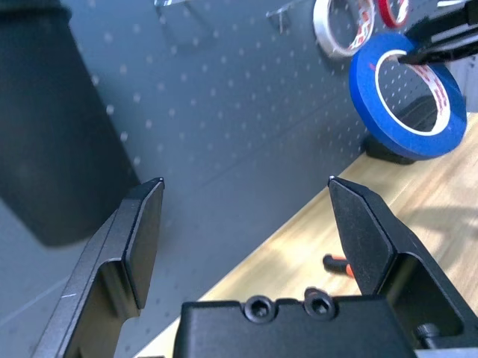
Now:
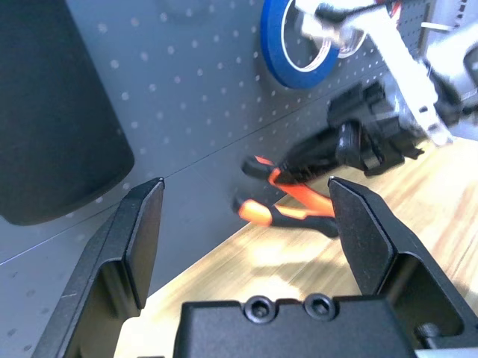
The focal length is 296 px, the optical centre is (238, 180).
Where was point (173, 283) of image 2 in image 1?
[213, 290]
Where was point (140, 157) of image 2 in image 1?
[167, 176]
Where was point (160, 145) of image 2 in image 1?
[184, 162]
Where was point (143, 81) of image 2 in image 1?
[162, 108]
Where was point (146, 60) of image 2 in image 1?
[161, 89]
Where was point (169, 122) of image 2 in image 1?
[190, 141]
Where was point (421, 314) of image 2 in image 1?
on the gripper
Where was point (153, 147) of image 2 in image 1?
[178, 165]
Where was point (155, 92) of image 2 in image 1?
[175, 116]
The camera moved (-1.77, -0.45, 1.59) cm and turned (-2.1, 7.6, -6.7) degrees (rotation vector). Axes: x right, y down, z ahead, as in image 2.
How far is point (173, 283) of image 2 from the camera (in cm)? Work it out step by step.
Match in image 1: (213, 290)
Lens distortion: small
Corrected for the turn = (213, 290) rotated by (2.1, -7.6, 6.7) degrees = (161, 274)
Disparity in x = 161 − 173 = -12 px
Pixels from centre = 161 − 238 = -77 px
Depth = (focal length × move right − pixels from centre × move ahead) / disparity = (296 × (-1.77) − (-77) × 1.59) / (-12) = (-523.92 − (-122.43)) / (-12) = -401.49 / (-12) = 33.5 cm
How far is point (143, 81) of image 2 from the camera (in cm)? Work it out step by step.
Match in image 1: (162, 108)
Lens distortion: small
Corrected for the turn = (162, 108) rotated by (2.1, -7.6, 6.7) degrees = (128, 82)
Disparity in x = 128 − 143 = -15 px
Pixels from centre = 128 − 238 = -110 px
Depth = (focal length × move right − pixels from centre × move ahead) / disparity = (296 × (-1.77) − (-110) × 1.59) / (-15) = (-523.92 − (-174.9)) / (-15) = -349.02 / (-15) = 23.3 cm
